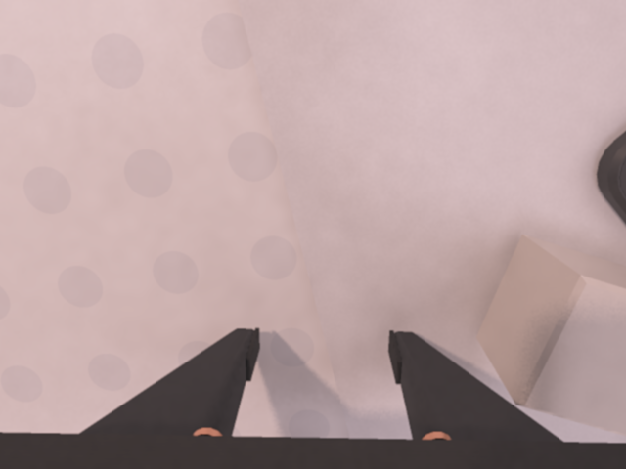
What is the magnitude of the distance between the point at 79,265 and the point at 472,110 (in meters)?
0.117

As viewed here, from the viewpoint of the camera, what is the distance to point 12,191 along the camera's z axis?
0.416 feet

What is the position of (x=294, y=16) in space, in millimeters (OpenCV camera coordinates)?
(-4, -53, 108)

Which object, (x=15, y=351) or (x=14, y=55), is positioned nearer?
(x=14, y=55)

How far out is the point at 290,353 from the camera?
13.6 cm

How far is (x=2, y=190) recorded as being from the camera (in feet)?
0.416

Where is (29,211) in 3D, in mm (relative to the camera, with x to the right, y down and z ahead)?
(-79, -6, 128)

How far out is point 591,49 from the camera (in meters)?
0.106

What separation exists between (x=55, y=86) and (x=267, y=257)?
7.1 centimetres

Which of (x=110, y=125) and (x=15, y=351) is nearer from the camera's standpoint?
(x=110, y=125)

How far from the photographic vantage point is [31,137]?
12.2 cm

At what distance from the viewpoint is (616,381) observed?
94 mm

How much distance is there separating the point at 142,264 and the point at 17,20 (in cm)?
6.9

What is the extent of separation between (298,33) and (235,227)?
0.175 ft

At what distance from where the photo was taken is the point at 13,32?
0.115 m

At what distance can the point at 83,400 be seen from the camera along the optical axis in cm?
14.5

